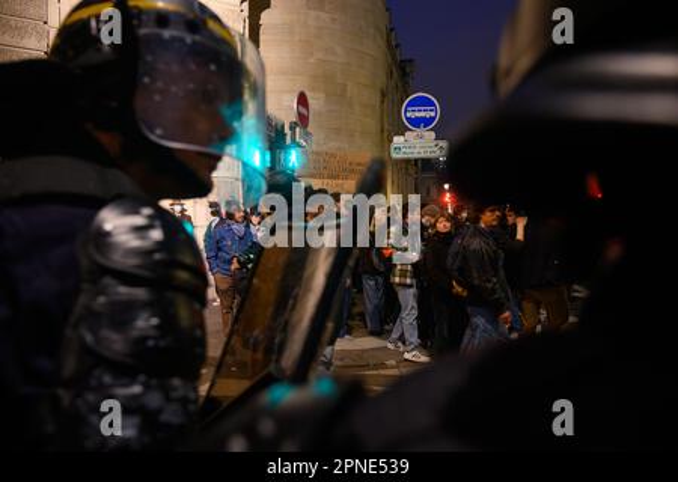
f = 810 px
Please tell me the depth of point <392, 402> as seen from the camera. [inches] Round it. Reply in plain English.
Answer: Relative to the camera, point <392, 402> sits at a depth of 39 inches.
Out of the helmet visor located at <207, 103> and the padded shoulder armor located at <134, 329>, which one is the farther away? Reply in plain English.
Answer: Given the helmet visor located at <207, 103> and the padded shoulder armor located at <134, 329>, the farther one from the lens is the helmet visor.
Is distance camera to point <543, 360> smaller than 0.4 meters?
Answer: no
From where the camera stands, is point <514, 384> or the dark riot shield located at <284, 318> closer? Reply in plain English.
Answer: Comparing point <514, 384> with the dark riot shield located at <284, 318>, the nearer to the camera is point <514, 384>.
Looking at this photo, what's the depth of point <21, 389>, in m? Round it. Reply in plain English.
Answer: Measured from the camera, point <21, 389> is 1.19 meters away.
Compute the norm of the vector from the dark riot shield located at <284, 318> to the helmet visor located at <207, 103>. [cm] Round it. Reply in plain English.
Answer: The segment joining the dark riot shield located at <284, 318> and the helmet visor located at <207, 103> has a length of 40 centimeters.
